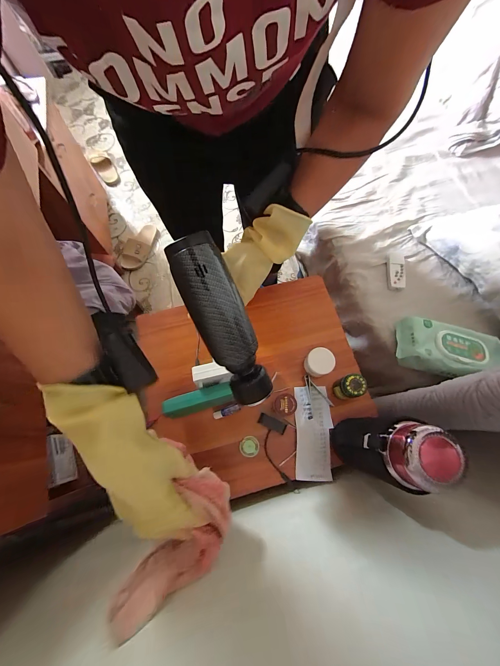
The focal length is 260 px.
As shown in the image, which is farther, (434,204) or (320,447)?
(434,204)

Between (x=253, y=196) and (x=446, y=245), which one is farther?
(x=446, y=245)

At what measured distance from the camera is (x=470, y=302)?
0.638m

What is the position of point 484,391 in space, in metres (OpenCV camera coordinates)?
(0.288, 0.071, 0.319)

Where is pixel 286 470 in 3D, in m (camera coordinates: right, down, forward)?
(0.068, 0.254, 0.479)

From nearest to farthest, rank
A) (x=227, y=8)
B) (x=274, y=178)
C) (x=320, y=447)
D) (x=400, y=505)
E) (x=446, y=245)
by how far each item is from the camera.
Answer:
(x=227, y=8) < (x=400, y=505) < (x=320, y=447) < (x=274, y=178) < (x=446, y=245)

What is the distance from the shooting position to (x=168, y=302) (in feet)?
3.777

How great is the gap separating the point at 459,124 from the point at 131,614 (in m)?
1.355

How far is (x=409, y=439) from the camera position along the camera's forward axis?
294mm

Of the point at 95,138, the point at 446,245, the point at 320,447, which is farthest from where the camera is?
the point at 95,138

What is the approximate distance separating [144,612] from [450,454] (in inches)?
15.16

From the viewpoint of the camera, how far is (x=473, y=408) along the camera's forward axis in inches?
13.26

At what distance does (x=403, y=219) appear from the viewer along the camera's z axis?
716mm

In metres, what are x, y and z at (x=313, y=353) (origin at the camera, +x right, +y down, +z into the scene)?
(0.125, 0.041, 0.511)

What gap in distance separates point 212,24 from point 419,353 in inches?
22.11

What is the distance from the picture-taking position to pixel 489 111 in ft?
2.541

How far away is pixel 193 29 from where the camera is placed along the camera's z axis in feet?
0.526

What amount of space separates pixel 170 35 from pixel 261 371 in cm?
31.4

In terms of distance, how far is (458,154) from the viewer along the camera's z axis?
31.77 inches

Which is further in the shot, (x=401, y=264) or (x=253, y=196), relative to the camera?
(x=401, y=264)

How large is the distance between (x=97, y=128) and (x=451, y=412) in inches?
88.03

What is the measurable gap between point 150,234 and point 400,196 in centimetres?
103.6

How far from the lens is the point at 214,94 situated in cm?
23.1
